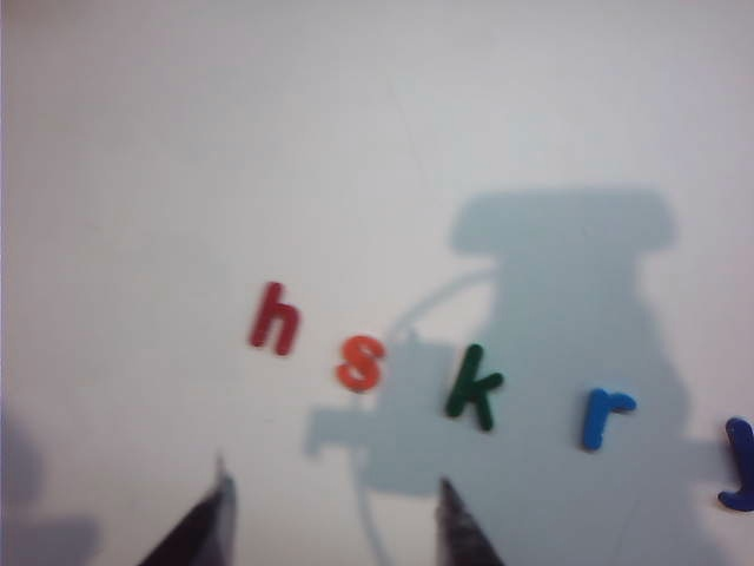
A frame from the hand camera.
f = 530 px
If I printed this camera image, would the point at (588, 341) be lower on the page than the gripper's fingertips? No.
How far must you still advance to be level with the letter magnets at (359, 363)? Roughly 4.9 in ahead of the tips.
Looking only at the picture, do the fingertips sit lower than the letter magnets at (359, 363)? Yes.
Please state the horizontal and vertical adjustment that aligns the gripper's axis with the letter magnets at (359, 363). Go 0.2 in to the left and 3.0 in down.
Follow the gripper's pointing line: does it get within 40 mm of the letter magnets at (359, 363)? no
